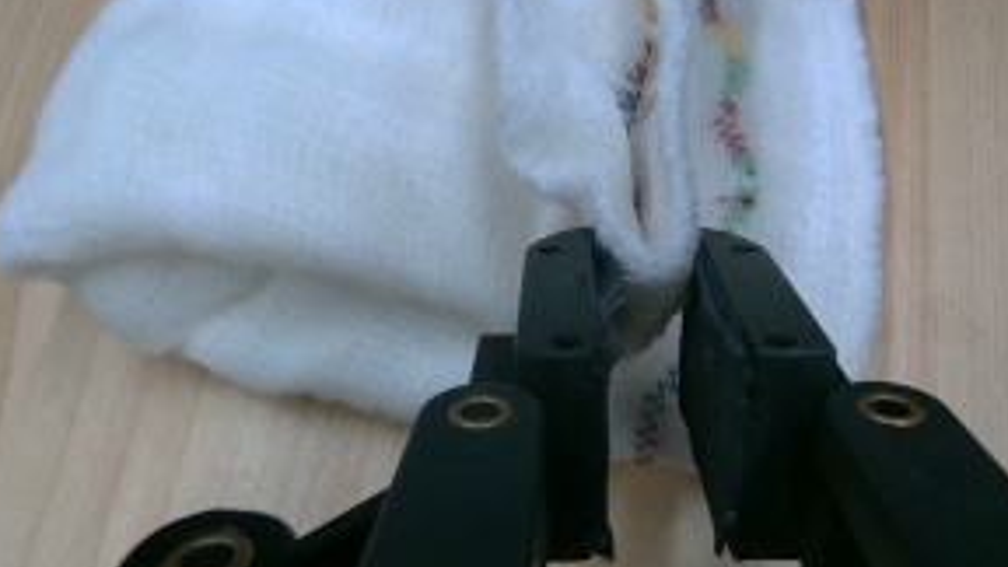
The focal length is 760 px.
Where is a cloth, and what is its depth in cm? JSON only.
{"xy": [390, 82], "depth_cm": 10.7}
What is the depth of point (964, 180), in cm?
14.6
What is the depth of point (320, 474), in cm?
12.8
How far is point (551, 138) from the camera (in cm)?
10.4
